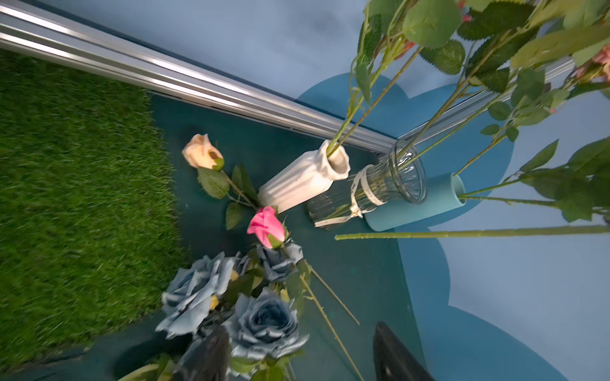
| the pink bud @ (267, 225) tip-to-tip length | 0.053m |
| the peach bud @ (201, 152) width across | 0.043m |
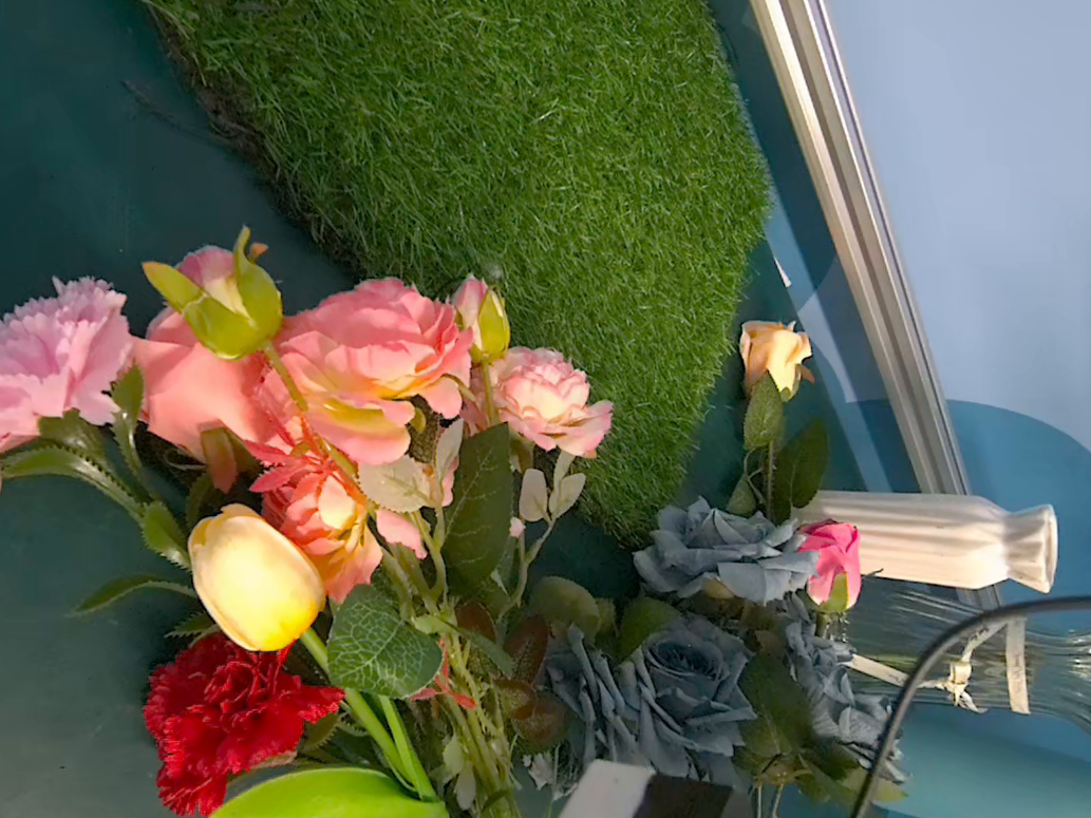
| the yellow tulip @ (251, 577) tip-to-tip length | 0.043m |
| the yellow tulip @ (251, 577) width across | 0.029m |
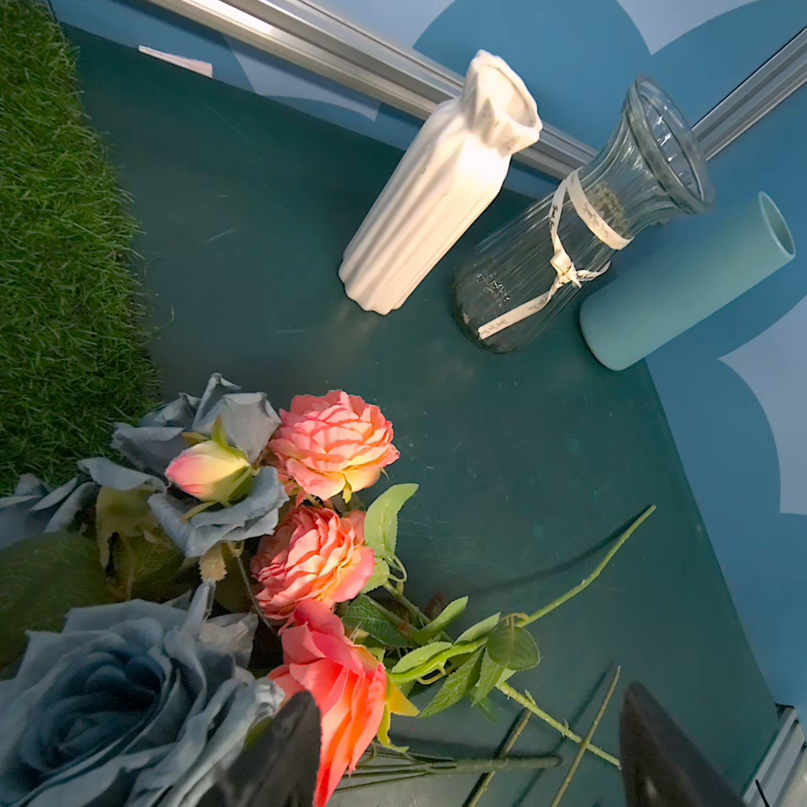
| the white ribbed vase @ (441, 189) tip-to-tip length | 0.179m |
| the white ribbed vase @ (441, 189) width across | 0.056m |
